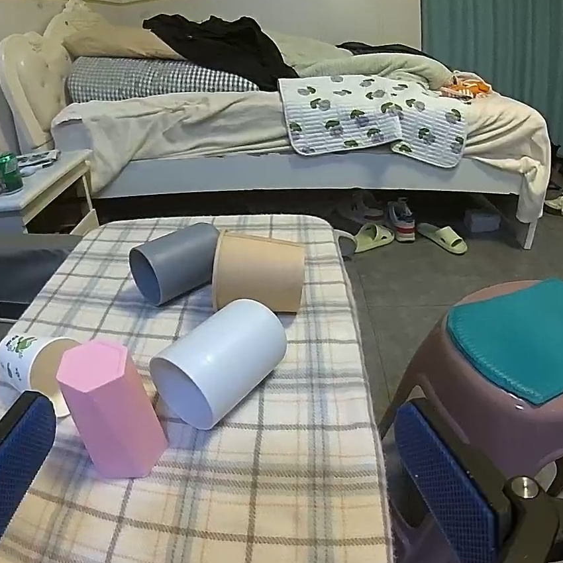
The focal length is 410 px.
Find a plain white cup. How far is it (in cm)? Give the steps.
Location: (221, 364)
Edges: (194, 328), (243, 399)
Size in pixels = √((243 − 194)² + (399 − 328)²) = 86 px
Real size ≈ 6.7 cm
Distance from the camera = focal length × real size ÷ size in pixels = 410 × 6.7 ÷ 86 = 31.9 cm
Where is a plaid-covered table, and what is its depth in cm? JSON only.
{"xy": [228, 530], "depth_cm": 23.7}
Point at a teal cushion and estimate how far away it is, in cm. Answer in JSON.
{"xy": [532, 364], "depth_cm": 37.4}
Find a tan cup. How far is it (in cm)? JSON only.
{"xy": [261, 271], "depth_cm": 39.5}
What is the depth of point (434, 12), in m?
2.160
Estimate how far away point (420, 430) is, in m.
0.087
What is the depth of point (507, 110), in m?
1.179
